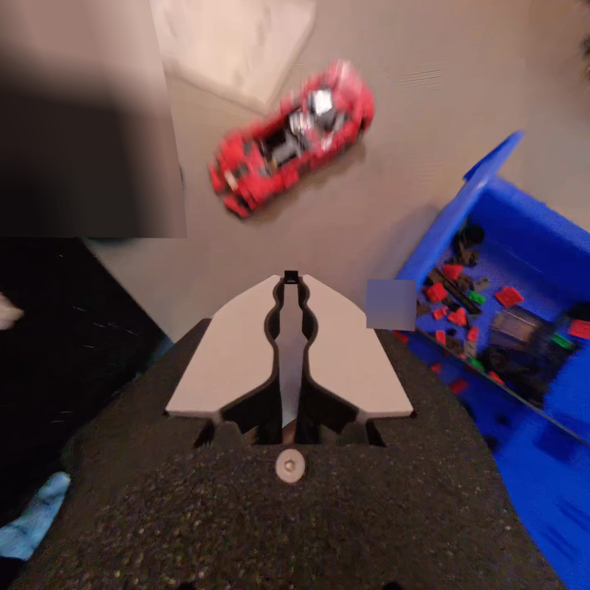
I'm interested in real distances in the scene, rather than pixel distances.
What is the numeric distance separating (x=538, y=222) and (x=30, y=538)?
2.222 ft

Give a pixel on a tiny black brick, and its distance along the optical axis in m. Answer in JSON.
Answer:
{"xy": [291, 276], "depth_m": 0.146}

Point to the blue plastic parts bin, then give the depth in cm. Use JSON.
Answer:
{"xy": [526, 415], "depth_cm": 24.3}

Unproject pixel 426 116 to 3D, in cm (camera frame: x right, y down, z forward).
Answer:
(13.9, -18.9, 26.1)

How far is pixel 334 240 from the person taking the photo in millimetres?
256

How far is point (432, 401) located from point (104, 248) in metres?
0.312

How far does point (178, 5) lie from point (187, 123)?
0.445 ft

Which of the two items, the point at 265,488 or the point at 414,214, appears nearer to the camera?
the point at 265,488

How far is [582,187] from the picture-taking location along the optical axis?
0.255 meters

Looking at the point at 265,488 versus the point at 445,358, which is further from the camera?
the point at 445,358

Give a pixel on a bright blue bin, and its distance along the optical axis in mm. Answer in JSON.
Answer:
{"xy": [523, 230], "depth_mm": 219}

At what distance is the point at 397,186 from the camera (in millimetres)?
258

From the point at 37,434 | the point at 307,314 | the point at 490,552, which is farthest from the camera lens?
the point at 37,434

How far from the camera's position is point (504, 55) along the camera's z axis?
0.864 feet

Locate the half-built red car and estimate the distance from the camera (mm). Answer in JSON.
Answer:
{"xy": [293, 137], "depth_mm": 252}

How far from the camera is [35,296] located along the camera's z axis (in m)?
0.238

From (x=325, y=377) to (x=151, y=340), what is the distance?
283 mm

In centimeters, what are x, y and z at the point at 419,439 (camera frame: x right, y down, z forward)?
(3.0, 3.4, 5.9)

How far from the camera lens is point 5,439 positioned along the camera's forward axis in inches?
9.45

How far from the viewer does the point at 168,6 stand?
27.3 centimetres

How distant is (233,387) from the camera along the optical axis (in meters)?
0.069
